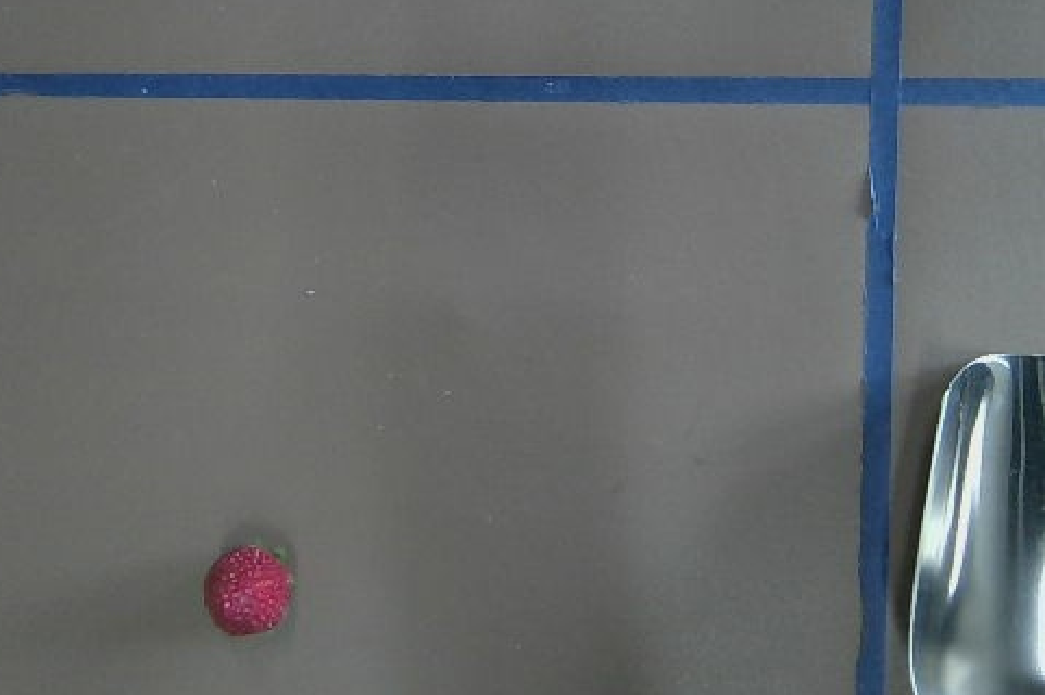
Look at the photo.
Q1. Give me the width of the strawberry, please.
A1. 3.1 centimetres

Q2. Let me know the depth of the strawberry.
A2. 37.1 centimetres

